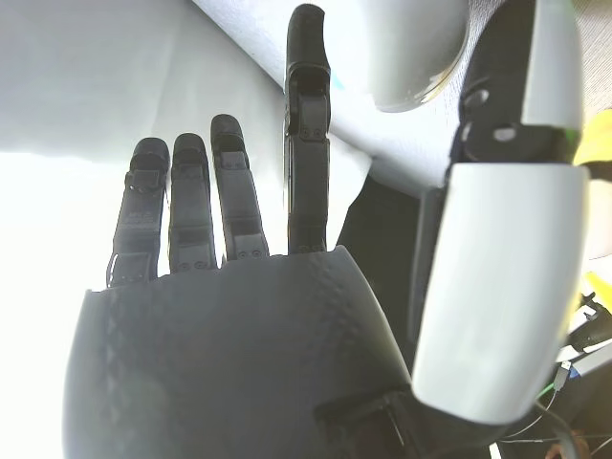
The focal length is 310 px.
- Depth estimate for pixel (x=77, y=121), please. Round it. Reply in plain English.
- The depth of pixel (x=77, y=121) is 0.19 m.
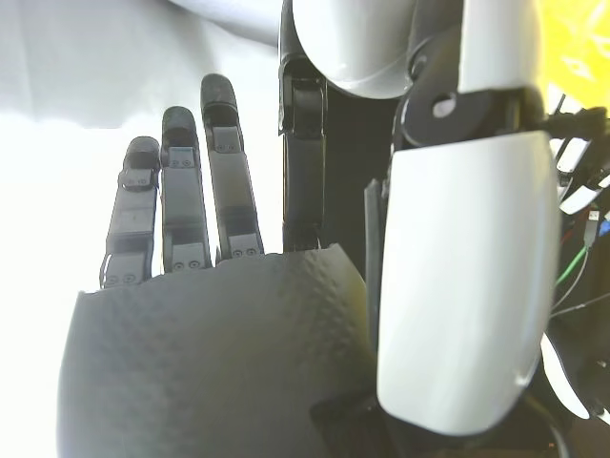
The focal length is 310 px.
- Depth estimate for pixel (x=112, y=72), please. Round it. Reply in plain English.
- The depth of pixel (x=112, y=72) is 0.26 m.
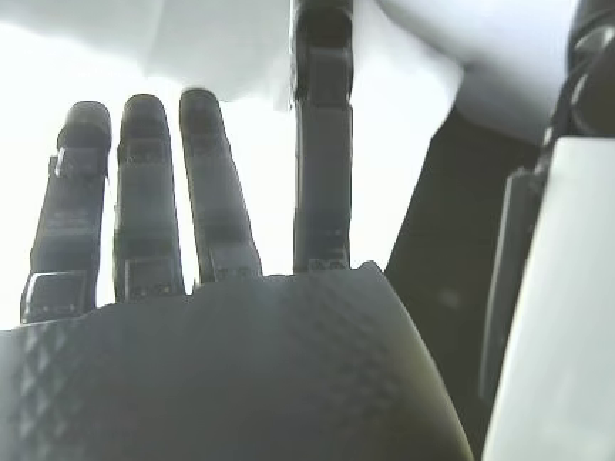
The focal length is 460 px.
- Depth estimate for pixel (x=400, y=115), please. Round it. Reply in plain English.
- The depth of pixel (x=400, y=115) is 0.42 m.
